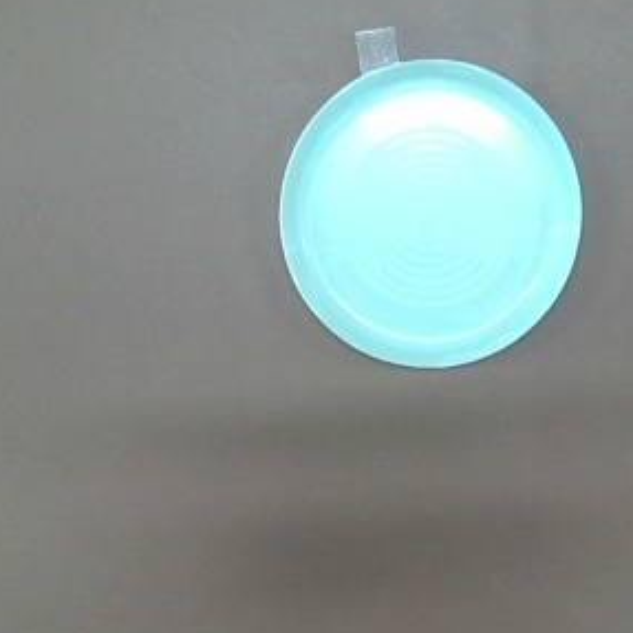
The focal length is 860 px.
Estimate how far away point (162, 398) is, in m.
0.566
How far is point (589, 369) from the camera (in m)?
0.552
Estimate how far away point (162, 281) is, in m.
0.547
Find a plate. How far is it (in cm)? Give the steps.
Location: (428, 197)
Edges: (431, 60), (431, 367)
Size in the image = 367 − 60 = 307 px
Actual size ≈ 18.6 cm
Distance from the camera = focal length × actual size ÷ size in the image = 860 × 18.6 ÷ 307 = 52.1 cm
